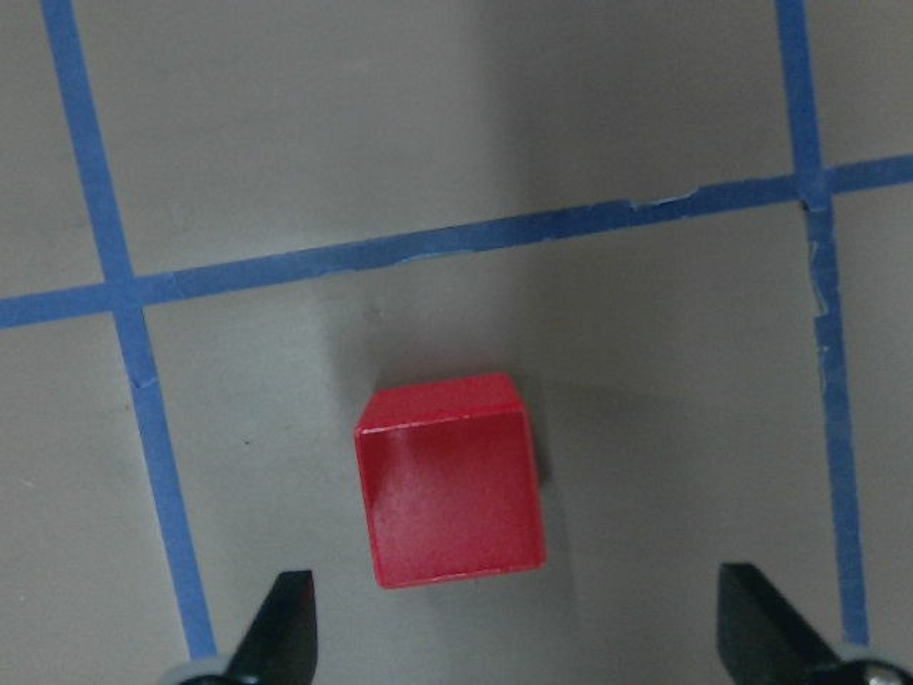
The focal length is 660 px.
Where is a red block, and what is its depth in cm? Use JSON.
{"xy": [445, 448], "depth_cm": 18.2}
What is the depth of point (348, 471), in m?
0.235
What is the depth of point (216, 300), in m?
0.226
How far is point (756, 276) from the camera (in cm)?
22.8
